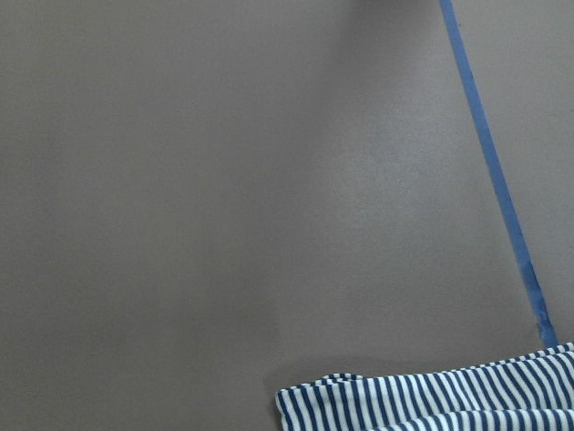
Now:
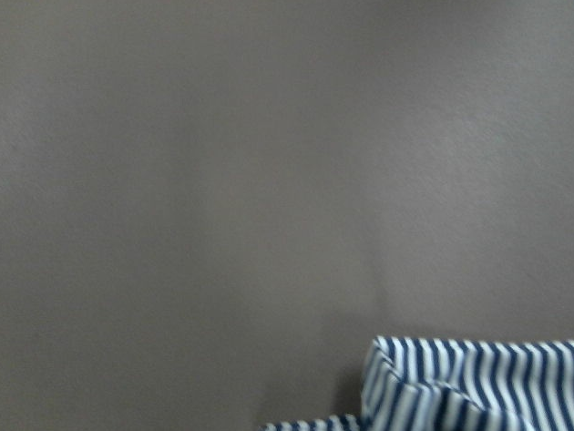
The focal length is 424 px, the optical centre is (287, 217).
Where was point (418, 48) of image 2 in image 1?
[310, 76]
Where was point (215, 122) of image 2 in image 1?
[164, 137]
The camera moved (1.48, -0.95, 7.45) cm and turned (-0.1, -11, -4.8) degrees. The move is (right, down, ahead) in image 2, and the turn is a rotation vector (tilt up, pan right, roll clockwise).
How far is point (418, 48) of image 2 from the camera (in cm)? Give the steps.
In image 1: (310, 76)
Lens distortion: small
Without the rotation = (310, 76) rotated by (0.1, 11, 4.8) degrees = (406, 77)
Disparity in y = 77 − 48 = 29 px
Pixels from centre = 77 − 217 = -140 px
Depth = (focal length × move down − pixels from centre × move ahead) ÷ disparity = (424 × (-0.95) − (-140) × 7.45) ÷ 29 = (-402.8 − (-1043)) ÷ 29 = 640.2 ÷ 29 = 22.1 cm
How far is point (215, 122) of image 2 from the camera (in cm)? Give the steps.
In image 1: (164, 137)
Lens distortion: small
Without the rotation = (164, 137) rotated by (0.1, 11, 4.8) degrees = (255, 133)
Disparity in x = 255 − 215 = 40 px
Pixels from centre = 255 − 287 = -32 px
Depth = (focal length × move right − pixels from centre × move ahead) ÷ disparity = (424 × 1.48 − (-32) × 7.45) ÷ 40 = (627.52 − (-238.4)) ÷ 40 = 865.92 ÷ 40 = 21.6 cm
